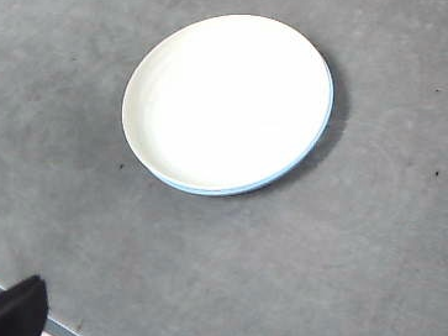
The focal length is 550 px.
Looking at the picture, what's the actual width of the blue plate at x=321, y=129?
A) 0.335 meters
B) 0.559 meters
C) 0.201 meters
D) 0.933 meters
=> C) 0.201 meters
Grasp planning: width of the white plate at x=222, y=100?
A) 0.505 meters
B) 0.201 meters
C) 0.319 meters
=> B) 0.201 meters
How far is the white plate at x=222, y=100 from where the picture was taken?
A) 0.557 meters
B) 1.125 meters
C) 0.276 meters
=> A) 0.557 meters
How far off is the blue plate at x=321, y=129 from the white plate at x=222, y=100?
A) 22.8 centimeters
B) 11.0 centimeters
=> B) 11.0 centimeters
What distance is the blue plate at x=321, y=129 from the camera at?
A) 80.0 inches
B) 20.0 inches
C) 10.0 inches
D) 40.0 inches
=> B) 20.0 inches
